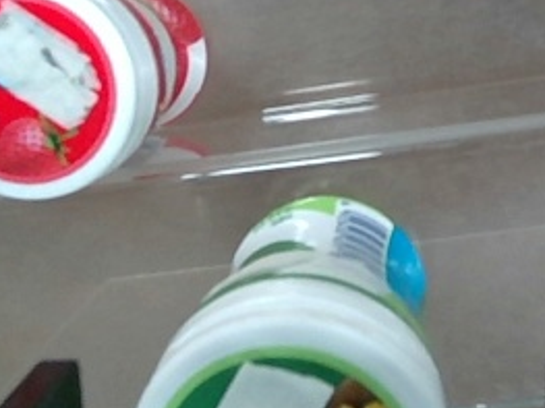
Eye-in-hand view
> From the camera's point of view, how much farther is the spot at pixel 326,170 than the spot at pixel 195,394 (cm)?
7.7 cm
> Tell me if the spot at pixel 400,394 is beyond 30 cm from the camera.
no
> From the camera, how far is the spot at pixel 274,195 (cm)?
21.8 cm
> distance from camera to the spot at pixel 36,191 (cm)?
20.0 cm
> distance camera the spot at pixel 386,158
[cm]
21.1 cm
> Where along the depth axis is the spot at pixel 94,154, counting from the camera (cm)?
19.5 cm
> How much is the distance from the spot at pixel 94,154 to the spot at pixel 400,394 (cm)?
9.8 cm
